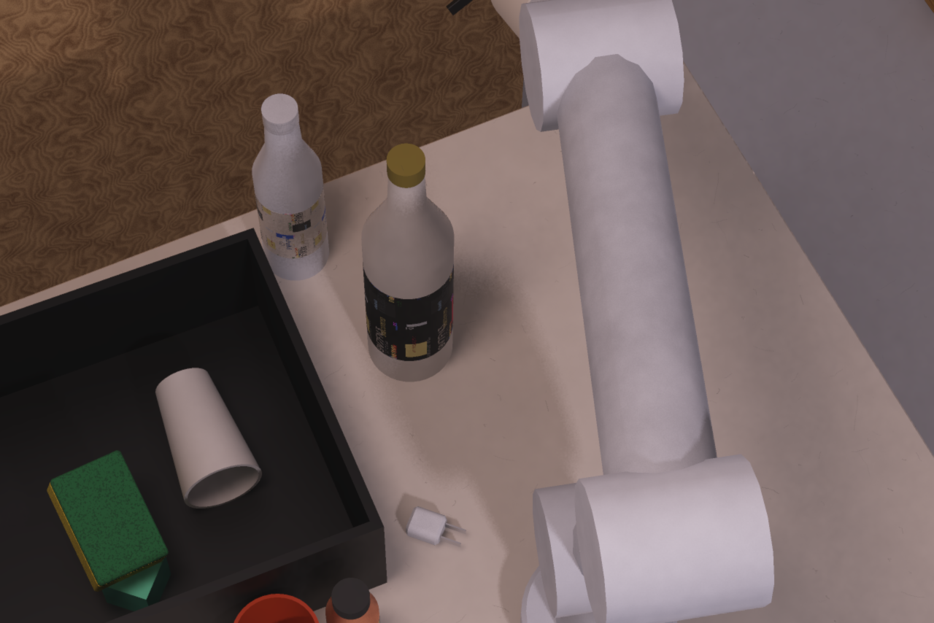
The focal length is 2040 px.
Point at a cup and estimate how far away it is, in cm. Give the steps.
Pixel: (204, 440)
Edge pixels: (168, 376), (230, 501)
Apparent size = √((230 - 168)² + (501 - 376)²) = 140 px
True size ≈ 11.9 cm
Distance from the camera = focal length × true size / apparent size = 2040 × 11.9 / 140 = 173.4 cm
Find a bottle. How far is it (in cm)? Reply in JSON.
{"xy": [352, 603], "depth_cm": 158.8}
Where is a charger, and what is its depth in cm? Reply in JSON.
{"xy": [430, 527], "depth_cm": 172.4}
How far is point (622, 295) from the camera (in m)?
1.37
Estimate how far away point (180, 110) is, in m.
2.28
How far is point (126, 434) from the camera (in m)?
1.78
